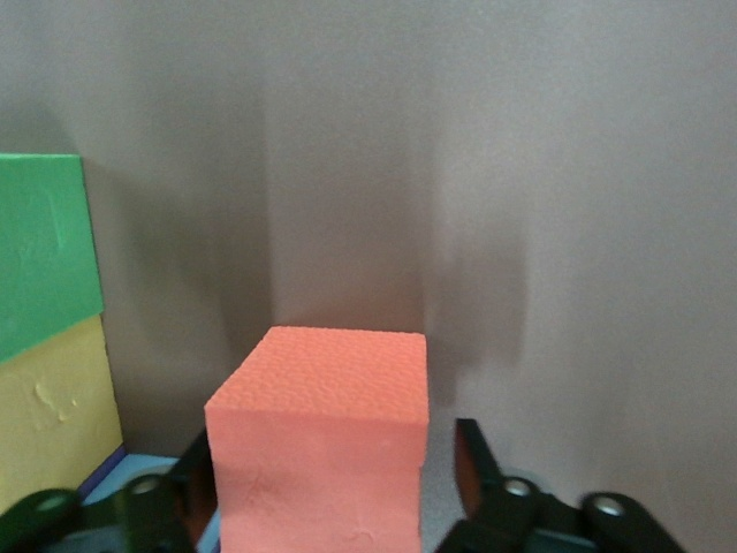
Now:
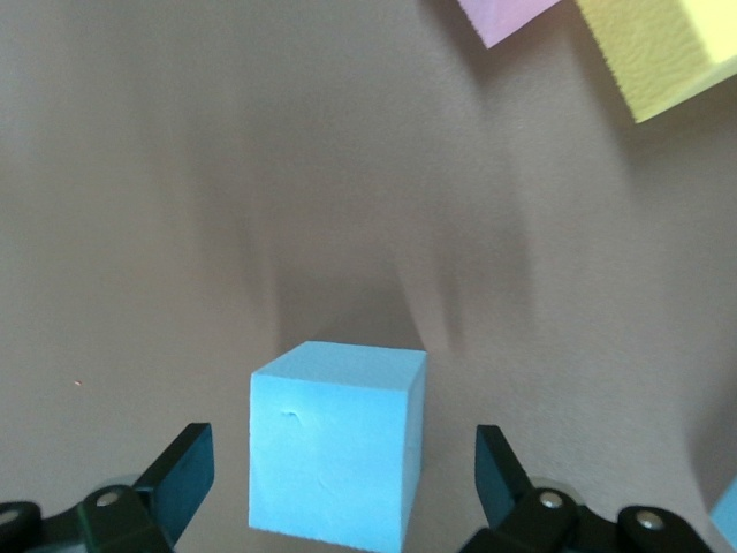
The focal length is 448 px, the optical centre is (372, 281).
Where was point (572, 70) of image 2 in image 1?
out of view
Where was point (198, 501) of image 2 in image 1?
on the gripper
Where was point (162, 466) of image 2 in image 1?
on the gripper
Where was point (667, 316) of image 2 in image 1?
out of view
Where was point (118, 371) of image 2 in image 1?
out of view
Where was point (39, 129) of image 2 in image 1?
out of view
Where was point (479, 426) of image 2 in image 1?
on the gripper
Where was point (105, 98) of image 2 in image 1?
out of view
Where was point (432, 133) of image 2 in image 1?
out of view
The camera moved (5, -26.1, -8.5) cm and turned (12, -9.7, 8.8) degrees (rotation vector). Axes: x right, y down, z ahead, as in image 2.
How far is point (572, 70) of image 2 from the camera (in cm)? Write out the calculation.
Match in image 1: out of view, so can't triangulate
Depth ~ 18.2 cm
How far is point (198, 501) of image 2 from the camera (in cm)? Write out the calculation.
Match in image 1: it moves with the camera, so can't triangulate
Depth ~ 14.0 cm
